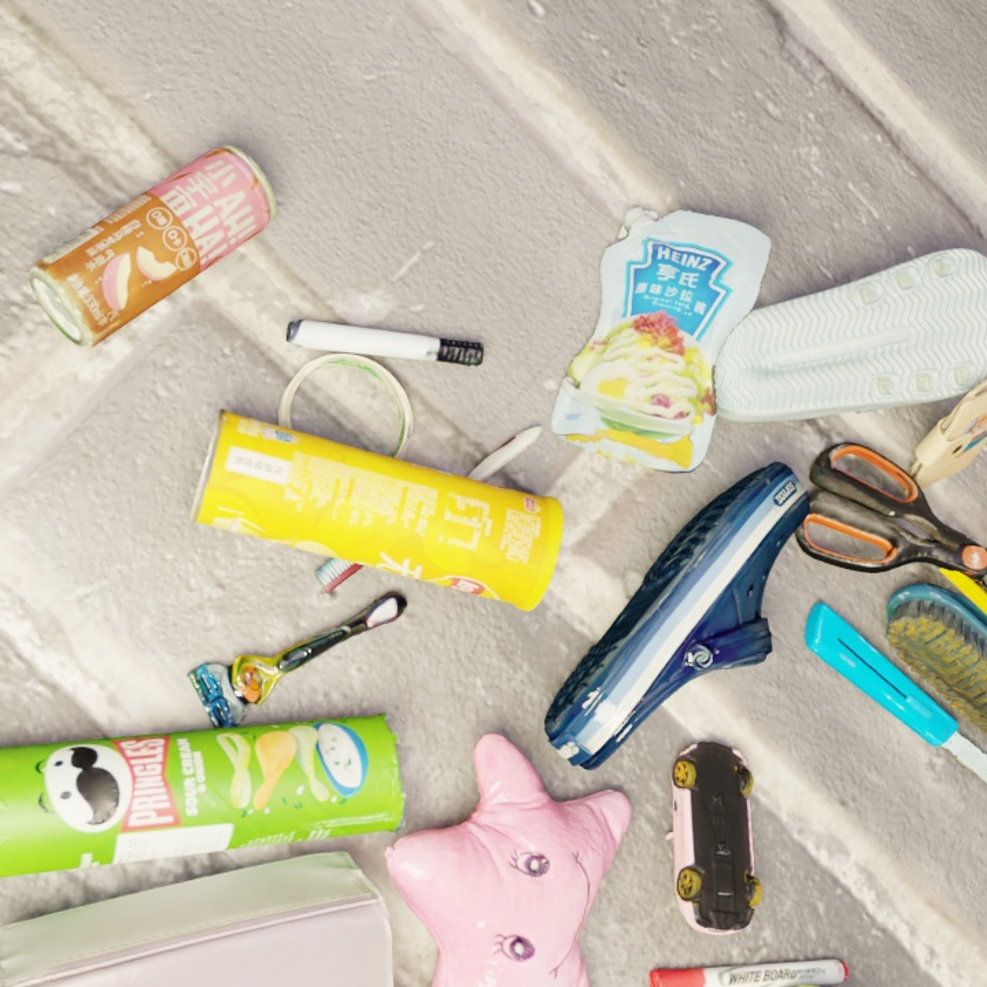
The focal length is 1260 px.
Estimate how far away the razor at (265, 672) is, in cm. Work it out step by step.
Opposite edges: (194, 688), (406, 606)
True size parallel to the image plane ≈ 13.7 cm
Size in the image = √((406 - 194)² + (688 - 606)²) = 227 px
Distance = focal length × true size / size in the image = 1260 × 13.7 / 227 = 76.0 cm
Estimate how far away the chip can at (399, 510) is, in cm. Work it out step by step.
Opposite edges: (206, 465), (558, 559)
True size parallel to the image plane ≈ 21.7 cm
Size in the image = √((558 - 206)² + (559 - 465)²) = 364 px
Distance = focal length × true size / size in the image = 1260 × 21.7 / 364 = 75.1 cm
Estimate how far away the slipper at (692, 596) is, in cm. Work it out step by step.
Opposite edges: (793, 471), (573, 766)
True size parallel to the image plane ≈ 23.6 cm
Size in the image = √((793 - 573)² + (766 - 471)²) = 368 px
Distance = focal length × true size / size in the image = 1260 × 23.6 / 368 = 80.8 cm
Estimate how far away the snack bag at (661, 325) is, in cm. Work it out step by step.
Opposite edges: (705, 213), (623, 462)
True size parallel to the image plane ≈ 18.1 cm
Size in the image = √((705 - 623)² + (462 - 213)²) = 262 px
Distance = focal length × true size / size in the image = 1260 × 18.1 / 262 = 87.0 cm
